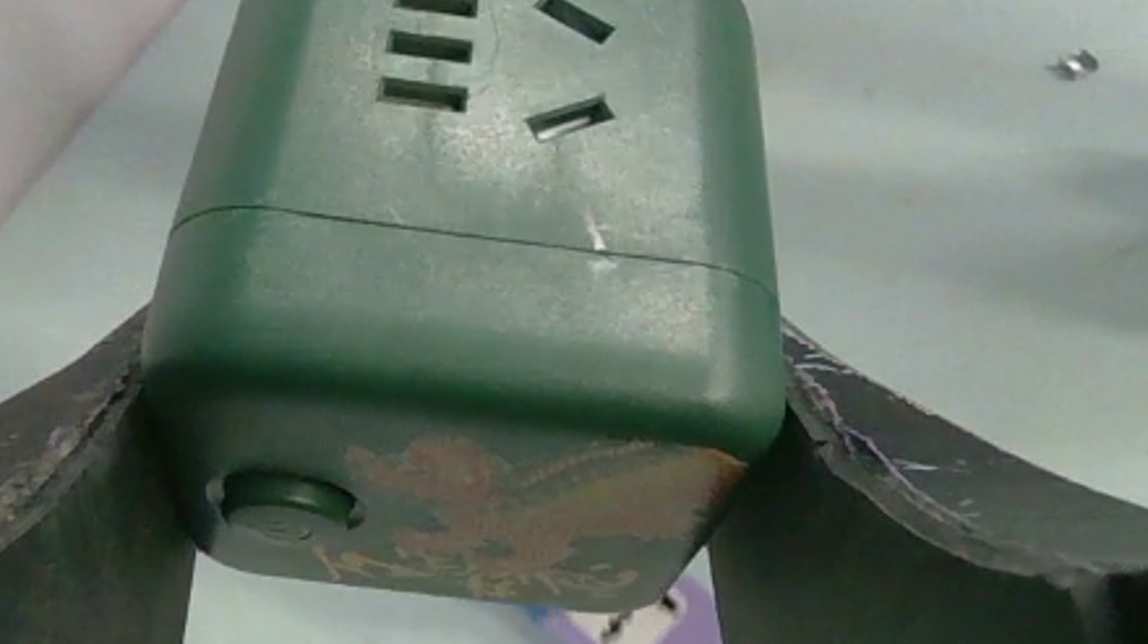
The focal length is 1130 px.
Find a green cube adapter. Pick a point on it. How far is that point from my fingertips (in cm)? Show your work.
Where the fingertips would meet: at (461, 303), depth ≈ 14.9 cm
Green cube adapter: at (468, 376), depth ≈ 9.3 cm
Ahead = object depth - fingertip depth = 9.3 - 14.9 = -5.6 cm
Right of the fingertips ≈ 0.1 cm
Down from the fingertips ≈ 0.0 cm
Distance = √(ahead² + right² + down²) = √((-5.6)² + 0.1² + 0.0²) = 5.6 cm
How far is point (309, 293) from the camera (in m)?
0.095
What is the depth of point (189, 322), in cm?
9.4
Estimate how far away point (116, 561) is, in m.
0.098
